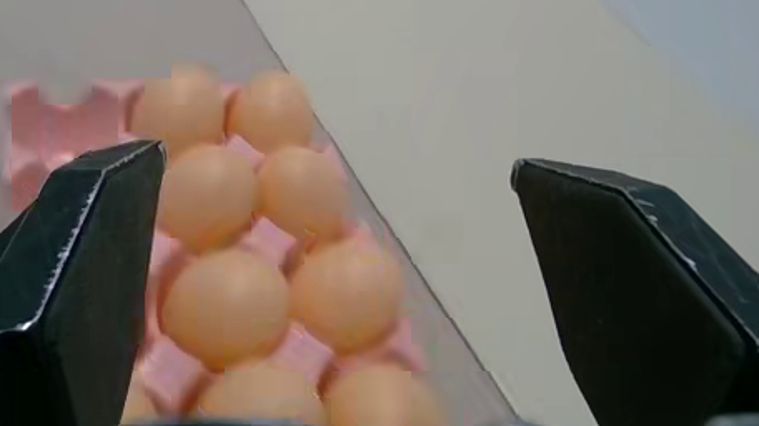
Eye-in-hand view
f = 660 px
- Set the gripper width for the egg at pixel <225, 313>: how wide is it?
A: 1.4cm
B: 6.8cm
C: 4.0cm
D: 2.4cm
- C
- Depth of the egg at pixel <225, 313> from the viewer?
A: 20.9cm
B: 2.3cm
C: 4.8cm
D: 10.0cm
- A
